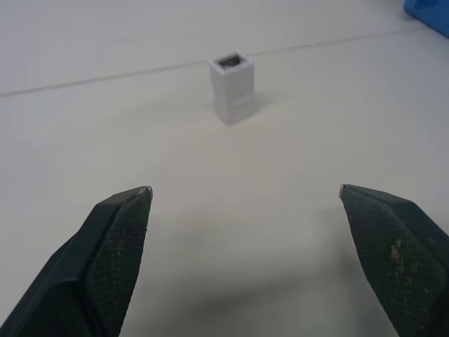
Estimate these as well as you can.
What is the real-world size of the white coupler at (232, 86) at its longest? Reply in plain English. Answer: That's around 1.6 in.
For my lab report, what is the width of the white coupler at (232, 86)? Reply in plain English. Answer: Around 1.0 in, I'd say.
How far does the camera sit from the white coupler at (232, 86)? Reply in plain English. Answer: Looks like 6.0 in.
